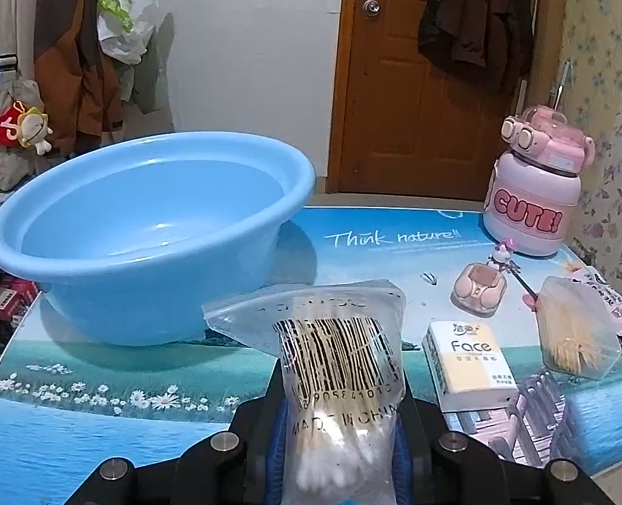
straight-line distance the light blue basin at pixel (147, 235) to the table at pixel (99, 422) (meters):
0.208
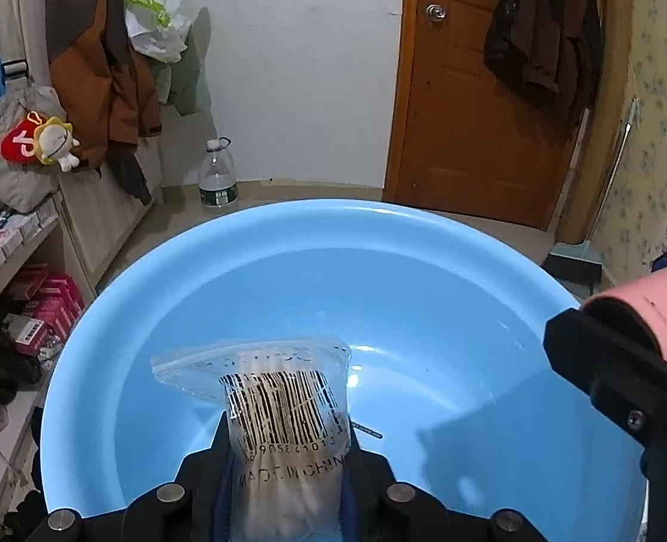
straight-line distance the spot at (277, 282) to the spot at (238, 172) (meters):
1.430
